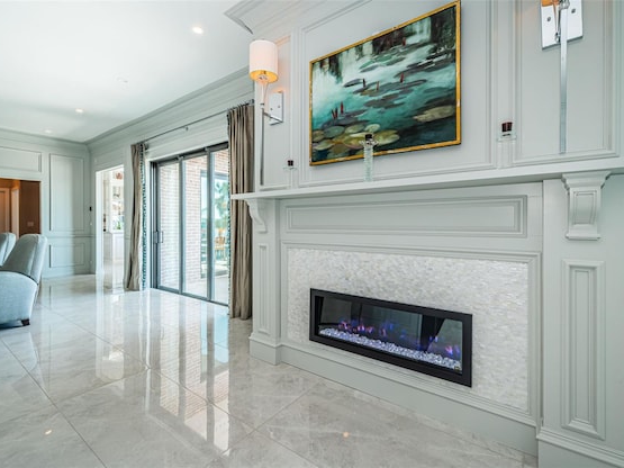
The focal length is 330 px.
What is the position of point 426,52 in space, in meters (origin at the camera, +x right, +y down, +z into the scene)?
(0.65, -1.02, 1.87)

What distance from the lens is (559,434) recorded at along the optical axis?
58.9 inches

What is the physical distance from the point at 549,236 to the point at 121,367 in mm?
2959

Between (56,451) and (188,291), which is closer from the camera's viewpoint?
(56,451)

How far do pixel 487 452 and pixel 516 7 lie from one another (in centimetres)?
217

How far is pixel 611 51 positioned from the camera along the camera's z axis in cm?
140

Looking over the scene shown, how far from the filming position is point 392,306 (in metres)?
2.03

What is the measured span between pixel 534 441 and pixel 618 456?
31 cm

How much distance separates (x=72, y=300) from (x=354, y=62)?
16.5ft

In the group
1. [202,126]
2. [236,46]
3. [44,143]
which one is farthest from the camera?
[44,143]

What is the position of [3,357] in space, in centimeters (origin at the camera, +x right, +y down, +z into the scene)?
(-258, 103, 275)

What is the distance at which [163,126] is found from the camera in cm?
519

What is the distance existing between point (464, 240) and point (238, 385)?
174 centimetres

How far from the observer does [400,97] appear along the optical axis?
1.97 metres

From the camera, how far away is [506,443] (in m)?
1.67

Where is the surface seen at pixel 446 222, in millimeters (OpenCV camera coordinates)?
(759, -66, 1873)

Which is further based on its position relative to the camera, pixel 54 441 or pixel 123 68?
pixel 123 68

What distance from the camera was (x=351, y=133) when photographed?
7.19 ft

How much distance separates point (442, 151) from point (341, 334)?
4.46 ft

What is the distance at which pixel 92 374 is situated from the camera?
96.0 inches

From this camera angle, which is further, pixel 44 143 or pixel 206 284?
pixel 44 143

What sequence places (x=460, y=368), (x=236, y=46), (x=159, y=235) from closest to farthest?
(x=460, y=368)
(x=236, y=46)
(x=159, y=235)

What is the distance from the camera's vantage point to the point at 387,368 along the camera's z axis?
2.09 meters
